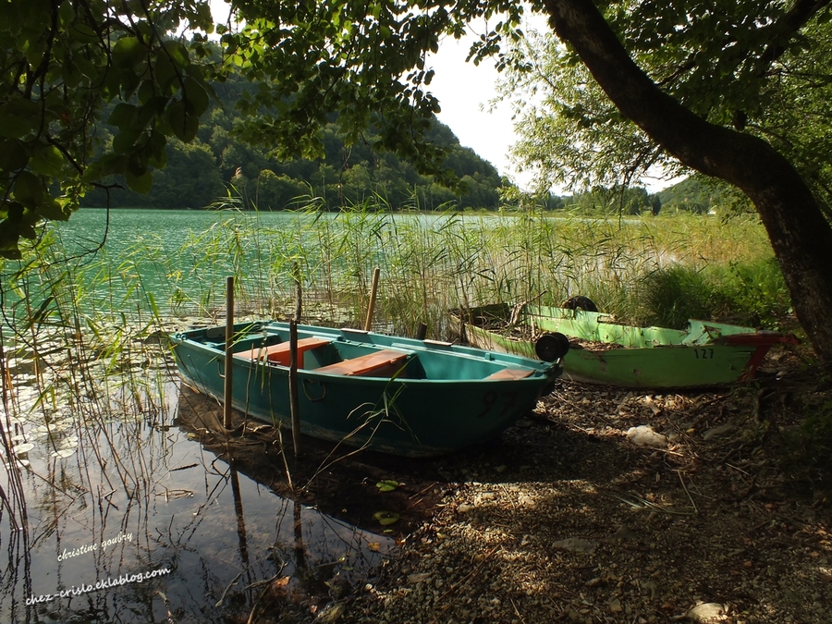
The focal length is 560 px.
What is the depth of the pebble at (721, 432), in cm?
441.4
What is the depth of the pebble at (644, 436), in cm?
464.8
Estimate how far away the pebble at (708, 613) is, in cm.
246.3
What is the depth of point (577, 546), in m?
3.086
